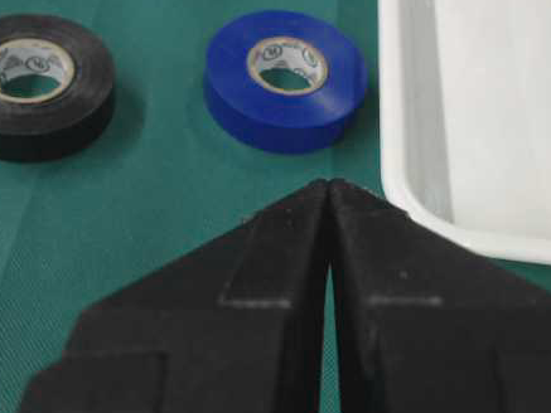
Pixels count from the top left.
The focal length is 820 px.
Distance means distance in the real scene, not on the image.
- distance pixel (30, 223) to pixel (102, 152): 0.045 m
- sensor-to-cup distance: Not in this picture
- the blue roll camera range: 0.392 m
